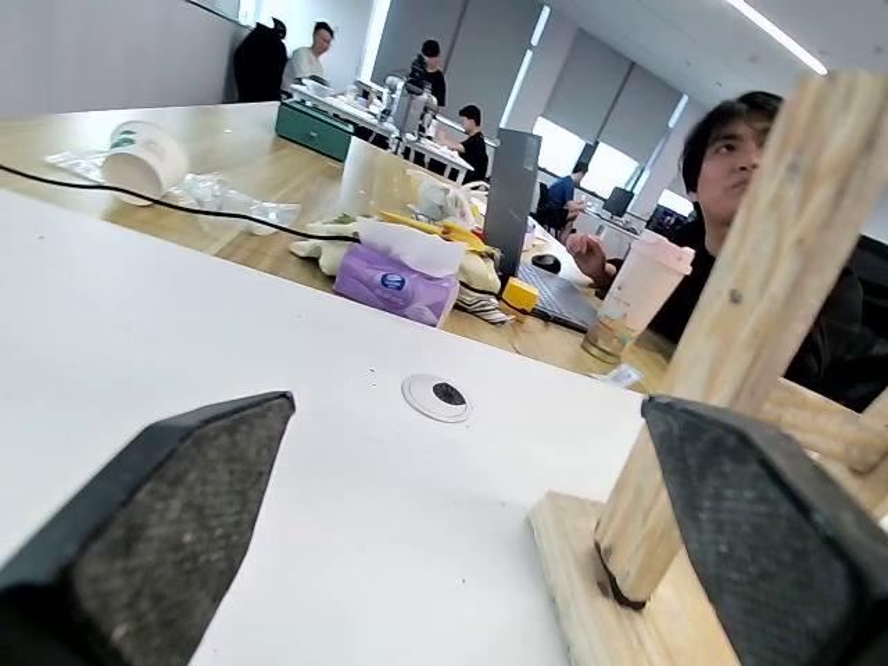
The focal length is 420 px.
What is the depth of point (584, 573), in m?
0.21
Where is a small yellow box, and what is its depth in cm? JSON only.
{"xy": [519, 299], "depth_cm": 59.3}
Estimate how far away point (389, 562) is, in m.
0.20
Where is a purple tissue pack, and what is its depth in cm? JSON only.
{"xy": [371, 278], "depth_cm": 42.5}
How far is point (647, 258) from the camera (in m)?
0.56
